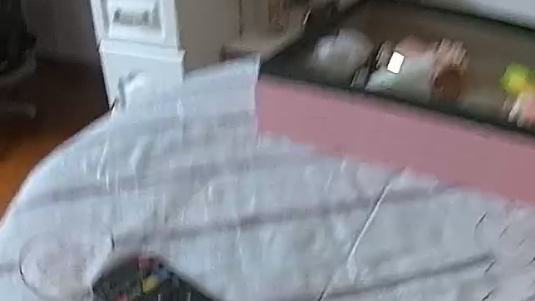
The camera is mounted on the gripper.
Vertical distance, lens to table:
200mm
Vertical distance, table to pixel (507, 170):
22mm
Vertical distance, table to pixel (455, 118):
49mm
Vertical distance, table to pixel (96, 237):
0mm
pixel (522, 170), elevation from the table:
25mm
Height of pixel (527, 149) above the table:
41mm
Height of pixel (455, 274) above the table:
0mm
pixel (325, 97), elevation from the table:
42mm
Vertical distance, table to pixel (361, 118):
33mm
